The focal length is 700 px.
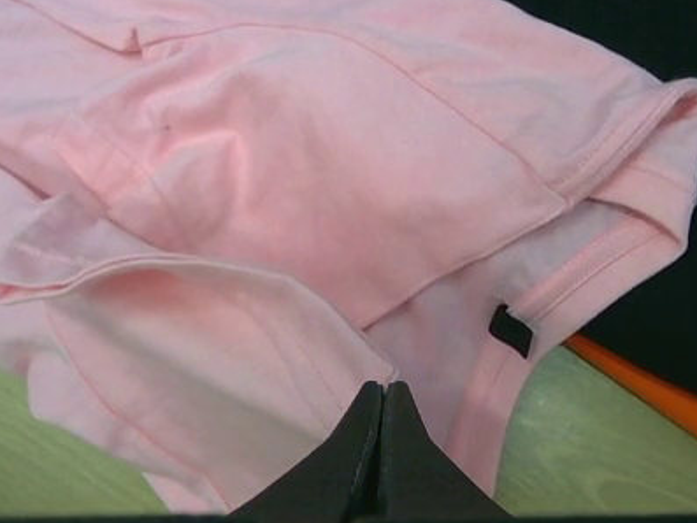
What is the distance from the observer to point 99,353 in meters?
0.28

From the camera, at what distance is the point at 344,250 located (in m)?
0.29

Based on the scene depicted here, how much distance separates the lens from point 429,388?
0.29 metres

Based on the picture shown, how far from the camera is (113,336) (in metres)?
0.27

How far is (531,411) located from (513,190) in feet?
0.33

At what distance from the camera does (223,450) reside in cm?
27.8

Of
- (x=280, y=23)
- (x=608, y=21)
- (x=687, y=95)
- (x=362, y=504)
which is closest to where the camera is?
(x=362, y=504)

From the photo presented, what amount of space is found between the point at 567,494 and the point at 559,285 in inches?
3.79

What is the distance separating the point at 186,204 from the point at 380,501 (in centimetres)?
24.9

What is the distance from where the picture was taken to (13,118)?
1.106 feet

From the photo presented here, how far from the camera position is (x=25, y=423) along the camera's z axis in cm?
31.9

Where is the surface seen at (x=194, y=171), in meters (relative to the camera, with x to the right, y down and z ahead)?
(-0.068, -0.039, 0.317)

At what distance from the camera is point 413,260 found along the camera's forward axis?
0.28 m

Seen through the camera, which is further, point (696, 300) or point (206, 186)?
point (206, 186)

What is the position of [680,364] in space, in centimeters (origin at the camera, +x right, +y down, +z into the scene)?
(12.4, 3.8, 24.7)

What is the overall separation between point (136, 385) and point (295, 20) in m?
0.17

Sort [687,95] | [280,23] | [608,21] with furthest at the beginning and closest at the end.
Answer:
[280,23] > [608,21] > [687,95]

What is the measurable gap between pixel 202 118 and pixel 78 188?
0.217 ft

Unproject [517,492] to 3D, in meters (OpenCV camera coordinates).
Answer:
(0.072, 0.098, 0.284)

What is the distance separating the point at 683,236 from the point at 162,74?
227 mm

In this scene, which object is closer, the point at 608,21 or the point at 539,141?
the point at 539,141

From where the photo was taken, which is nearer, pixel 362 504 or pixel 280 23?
pixel 362 504

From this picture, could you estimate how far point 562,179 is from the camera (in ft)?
0.78
